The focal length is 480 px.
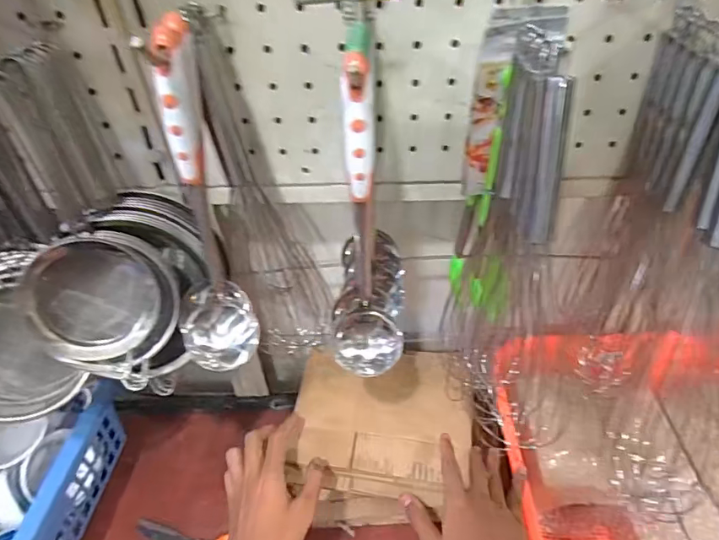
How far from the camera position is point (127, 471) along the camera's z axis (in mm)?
661

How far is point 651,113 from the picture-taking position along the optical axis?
0.40 meters

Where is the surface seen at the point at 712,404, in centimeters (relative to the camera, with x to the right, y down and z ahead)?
(42.3, 16.1, 57.3)

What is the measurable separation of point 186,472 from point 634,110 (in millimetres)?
680

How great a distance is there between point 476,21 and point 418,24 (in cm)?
4.5

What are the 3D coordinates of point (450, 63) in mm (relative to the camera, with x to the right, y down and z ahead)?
(74, -169, 392)

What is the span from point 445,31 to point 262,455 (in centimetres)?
41.7

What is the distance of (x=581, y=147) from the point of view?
1.432 ft

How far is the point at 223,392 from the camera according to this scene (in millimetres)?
732

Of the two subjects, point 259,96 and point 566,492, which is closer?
point 259,96

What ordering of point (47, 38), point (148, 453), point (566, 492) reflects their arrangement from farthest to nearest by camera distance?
1. point (148, 453)
2. point (566, 492)
3. point (47, 38)

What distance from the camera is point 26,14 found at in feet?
1.20

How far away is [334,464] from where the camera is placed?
51.9 centimetres

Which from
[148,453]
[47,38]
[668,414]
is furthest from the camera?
[148,453]

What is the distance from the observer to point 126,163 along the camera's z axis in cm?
45.3

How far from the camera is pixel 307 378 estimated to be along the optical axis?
59.0cm

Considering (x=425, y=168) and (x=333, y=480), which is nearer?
(x=425, y=168)

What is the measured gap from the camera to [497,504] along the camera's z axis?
443 millimetres

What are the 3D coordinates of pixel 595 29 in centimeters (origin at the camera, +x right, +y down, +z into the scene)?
(18.3, -18.6, 37.2)

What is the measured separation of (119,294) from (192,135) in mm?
160

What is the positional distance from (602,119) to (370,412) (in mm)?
393

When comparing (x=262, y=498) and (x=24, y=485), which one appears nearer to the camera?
(x=262, y=498)

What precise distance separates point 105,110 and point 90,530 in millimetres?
520
